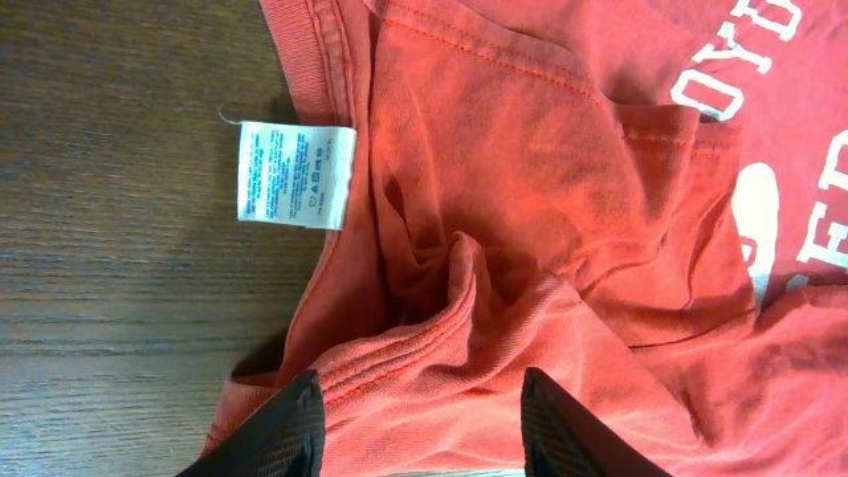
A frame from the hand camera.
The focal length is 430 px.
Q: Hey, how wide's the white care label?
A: About 3.7 cm.
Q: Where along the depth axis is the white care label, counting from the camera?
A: About 14.6 cm.
